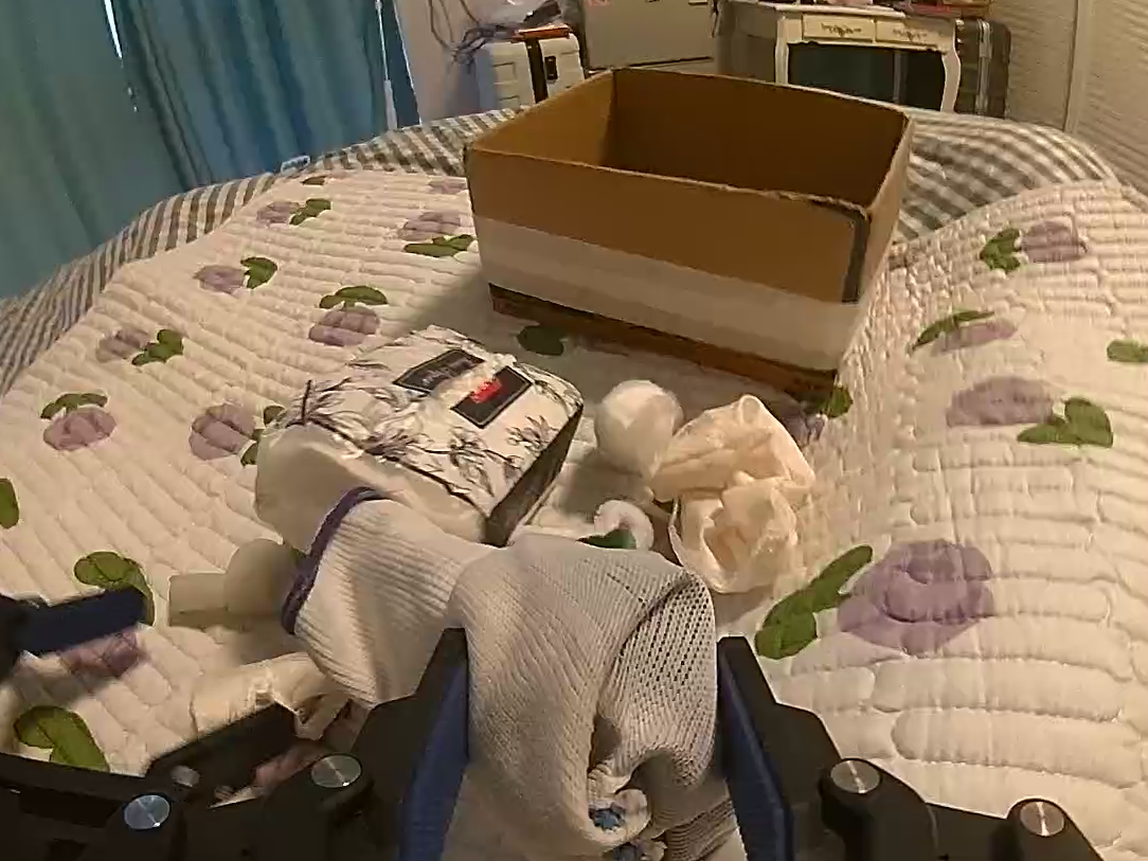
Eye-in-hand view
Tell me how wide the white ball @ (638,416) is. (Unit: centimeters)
approx. 3.3 cm
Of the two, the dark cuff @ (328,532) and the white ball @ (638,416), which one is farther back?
the white ball
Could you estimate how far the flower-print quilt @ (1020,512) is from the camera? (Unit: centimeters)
approx. 16.8 cm
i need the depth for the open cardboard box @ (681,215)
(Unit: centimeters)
approx. 28.1 cm
